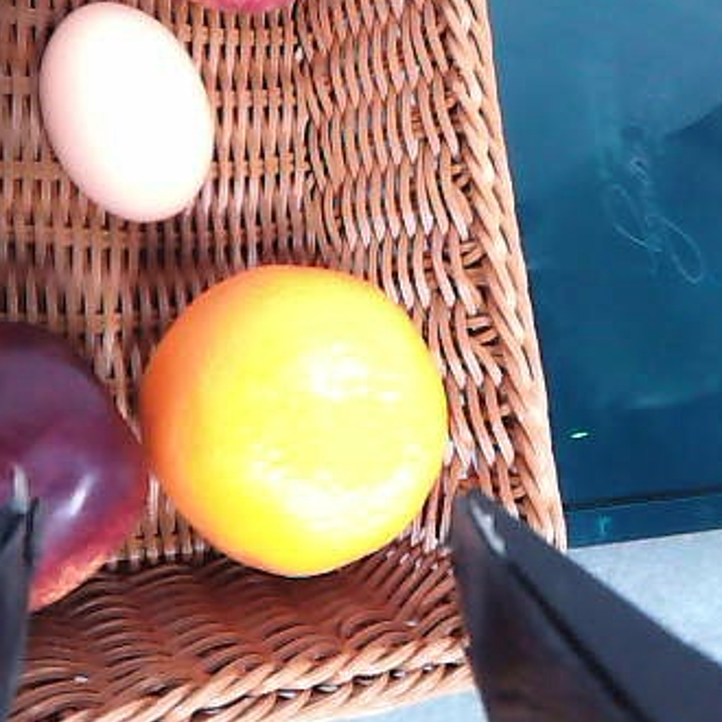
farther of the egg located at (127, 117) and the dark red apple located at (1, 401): the egg
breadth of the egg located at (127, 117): 4.2 cm
